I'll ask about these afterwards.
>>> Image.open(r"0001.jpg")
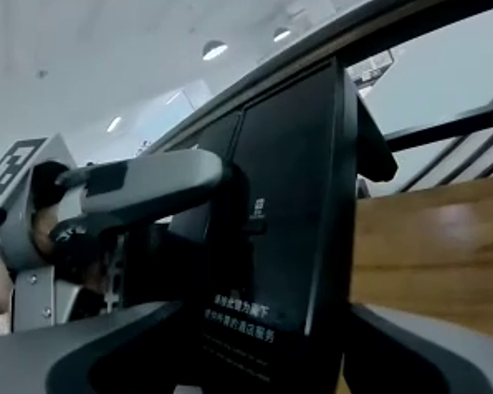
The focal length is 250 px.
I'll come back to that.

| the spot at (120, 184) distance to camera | 139 mm |
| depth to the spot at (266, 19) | 5066 mm |
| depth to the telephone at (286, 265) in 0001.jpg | 101 mm |
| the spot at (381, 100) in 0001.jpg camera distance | 1650 mm |
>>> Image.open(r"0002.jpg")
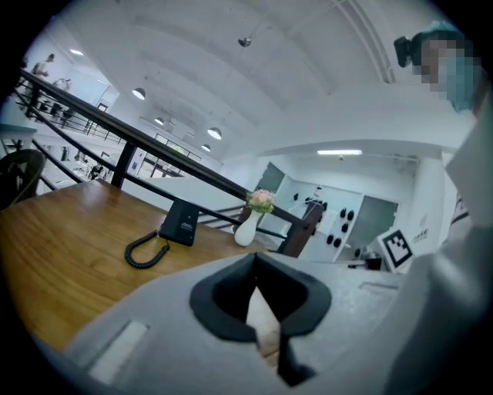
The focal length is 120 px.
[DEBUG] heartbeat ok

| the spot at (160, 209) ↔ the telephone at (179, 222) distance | 279 mm |
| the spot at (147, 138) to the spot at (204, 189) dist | 1846 mm |
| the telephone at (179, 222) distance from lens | 403 mm |
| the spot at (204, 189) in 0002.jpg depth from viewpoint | 2301 mm |
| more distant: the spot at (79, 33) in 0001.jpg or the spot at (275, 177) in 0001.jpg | The spot at (79, 33) in 0001.jpg |
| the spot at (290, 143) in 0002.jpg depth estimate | 2283 mm |
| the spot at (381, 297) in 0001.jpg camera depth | 271 mm |
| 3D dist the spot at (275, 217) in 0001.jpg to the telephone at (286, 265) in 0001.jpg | 22 mm |
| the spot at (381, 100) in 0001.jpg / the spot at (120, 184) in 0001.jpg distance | 1996 mm |
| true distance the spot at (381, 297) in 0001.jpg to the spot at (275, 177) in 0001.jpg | 254 mm |
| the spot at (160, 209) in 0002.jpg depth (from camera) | 559 mm |
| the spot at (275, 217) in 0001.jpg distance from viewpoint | 111 mm |
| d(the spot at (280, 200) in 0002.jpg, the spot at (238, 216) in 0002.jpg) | 2473 mm |
